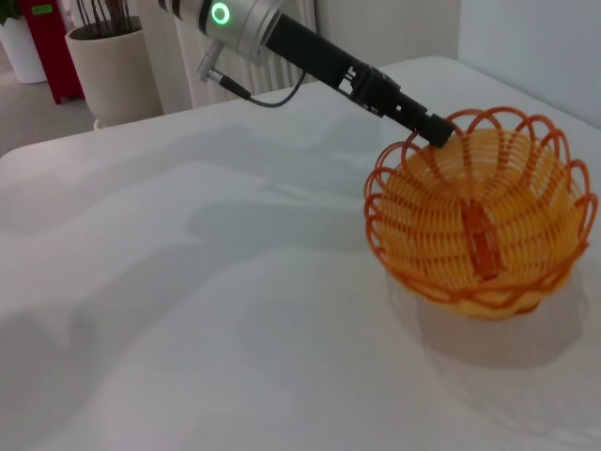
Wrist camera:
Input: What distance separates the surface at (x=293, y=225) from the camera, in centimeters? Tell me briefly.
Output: The surface at (x=293, y=225) lies at roughly 46.3cm from the camera.
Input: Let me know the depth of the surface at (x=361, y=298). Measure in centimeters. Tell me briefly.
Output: From the viewpoint of this photo, the surface at (x=361, y=298) is 37.9cm away.
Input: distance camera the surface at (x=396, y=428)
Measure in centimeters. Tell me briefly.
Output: The surface at (x=396, y=428) sits 29.4cm from the camera.
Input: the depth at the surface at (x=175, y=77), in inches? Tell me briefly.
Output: From the lens, the surface at (x=175, y=77) is about 64.1in away.
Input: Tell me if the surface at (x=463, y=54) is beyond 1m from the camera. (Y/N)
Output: N
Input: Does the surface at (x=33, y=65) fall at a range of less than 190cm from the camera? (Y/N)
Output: N
